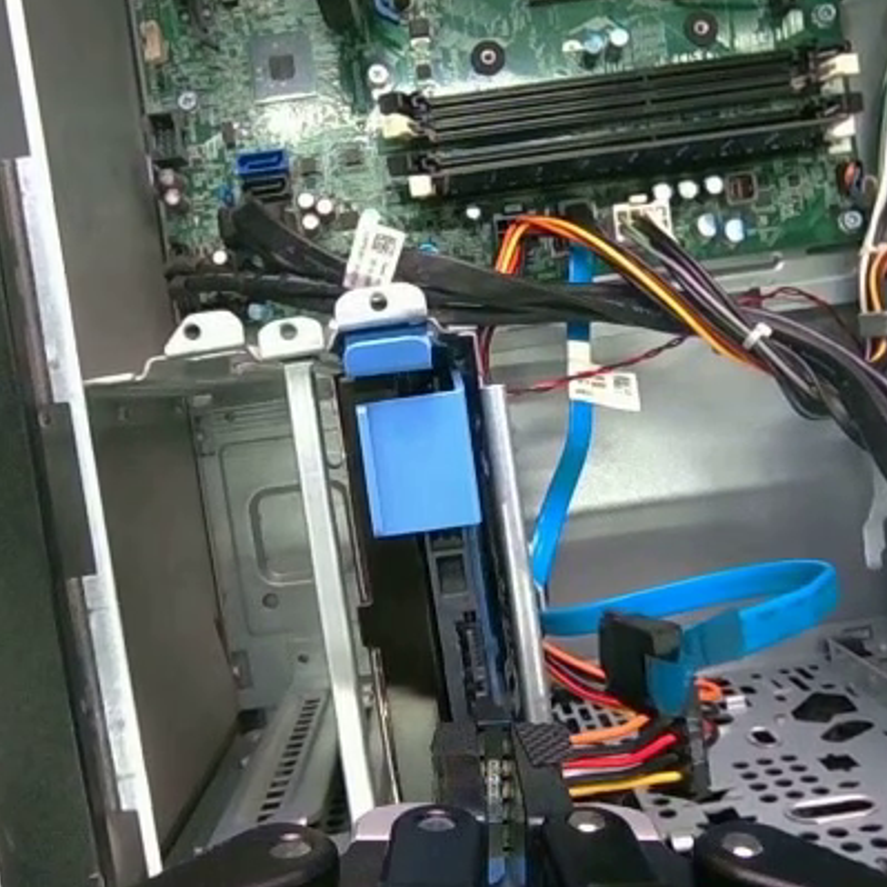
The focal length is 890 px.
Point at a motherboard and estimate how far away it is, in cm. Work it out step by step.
Pixel: (452, 58)
Edge pixels: (143, 72), (854, 72)
Size in pixels = 854 - 143 = 711 px
Actual size ≈ 24.1 cm
Distance = focal length × actual size / size in pixels = 890 × 24.1 / 711 = 30.2 cm
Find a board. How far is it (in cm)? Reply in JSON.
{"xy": [258, 76], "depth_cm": 30.5}
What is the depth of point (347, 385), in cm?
17.1
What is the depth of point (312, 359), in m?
0.172
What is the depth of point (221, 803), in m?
0.248
